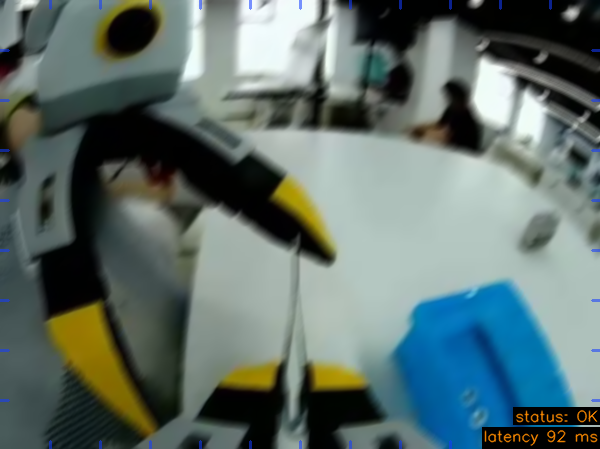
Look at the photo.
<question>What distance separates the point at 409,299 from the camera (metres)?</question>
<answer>about 0.208 m</answer>
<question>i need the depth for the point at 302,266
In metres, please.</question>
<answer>about 0.233 m</answer>
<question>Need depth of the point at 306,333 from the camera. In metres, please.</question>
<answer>about 0.176 m</answer>
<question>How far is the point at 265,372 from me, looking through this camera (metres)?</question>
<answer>about 0.082 m</answer>
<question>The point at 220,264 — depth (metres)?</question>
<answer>about 0.225 m</answer>
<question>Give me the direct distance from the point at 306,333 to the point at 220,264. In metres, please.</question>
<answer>about 0.105 m</answer>
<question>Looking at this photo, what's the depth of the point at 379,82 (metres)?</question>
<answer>about 1.535 m</answer>
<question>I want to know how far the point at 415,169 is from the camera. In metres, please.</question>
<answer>about 0.494 m</answer>
